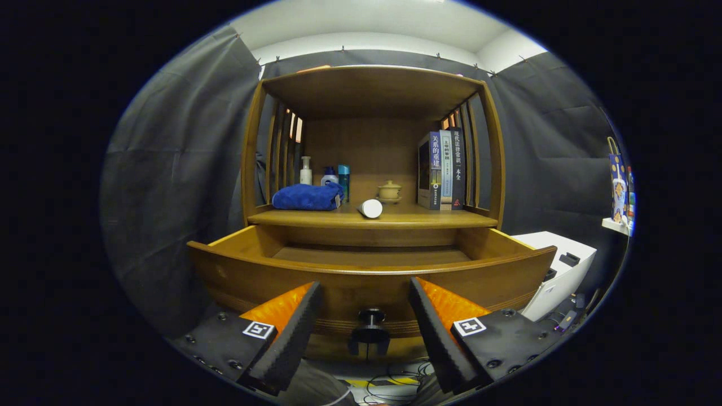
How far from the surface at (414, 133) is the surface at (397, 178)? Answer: around 19.6 centimetres
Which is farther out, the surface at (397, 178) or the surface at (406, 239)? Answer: the surface at (397, 178)
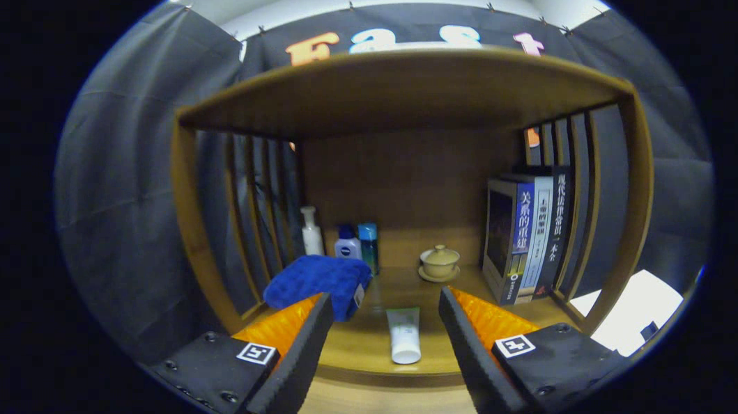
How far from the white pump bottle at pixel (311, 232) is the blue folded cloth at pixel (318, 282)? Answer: around 18.8 centimetres
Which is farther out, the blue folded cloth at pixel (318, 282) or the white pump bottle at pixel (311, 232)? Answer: the white pump bottle
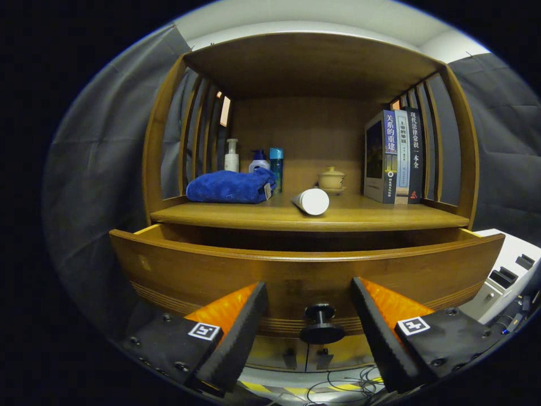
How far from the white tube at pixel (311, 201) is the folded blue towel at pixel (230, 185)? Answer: around 17.7 centimetres
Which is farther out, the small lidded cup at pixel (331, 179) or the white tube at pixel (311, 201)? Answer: the small lidded cup
